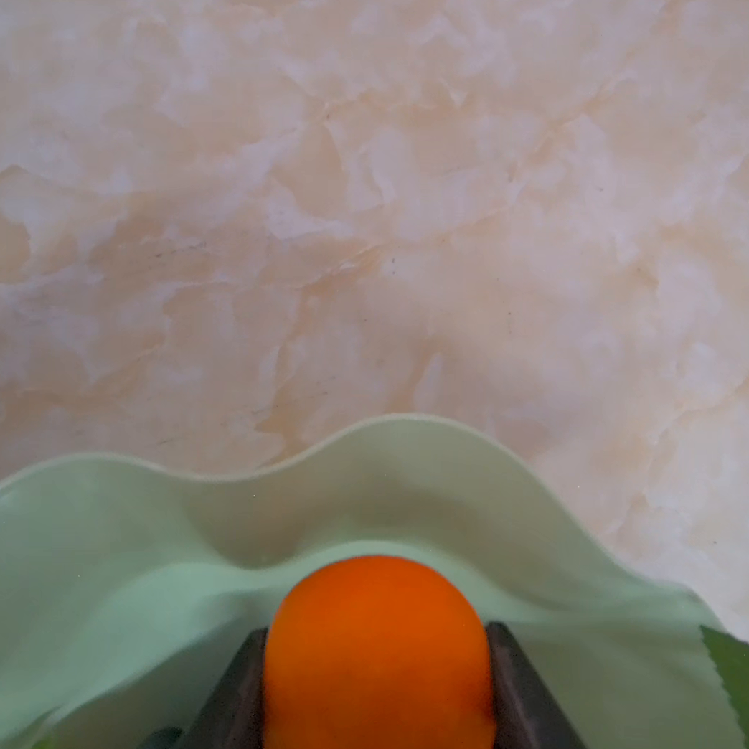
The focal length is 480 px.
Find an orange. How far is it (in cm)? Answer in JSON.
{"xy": [375, 653], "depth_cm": 7.7}
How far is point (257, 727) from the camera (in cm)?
7.9
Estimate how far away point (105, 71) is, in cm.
14.2
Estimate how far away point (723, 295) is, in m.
0.175
